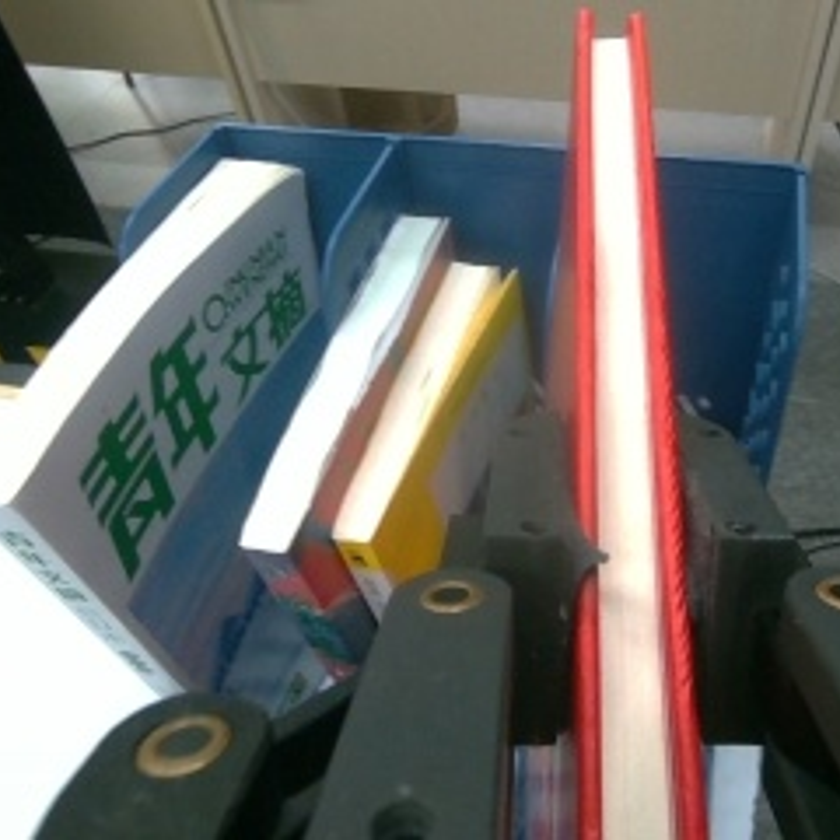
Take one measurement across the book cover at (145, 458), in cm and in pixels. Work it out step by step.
Real size ≈ 16.9 cm
Endpoints: (139, 669), (152, 235)
Size in the image = √((152 - 139)² + (669 - 235)²) = 434 px
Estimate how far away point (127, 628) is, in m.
0.277
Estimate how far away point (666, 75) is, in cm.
141.0
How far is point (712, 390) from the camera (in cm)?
38.8
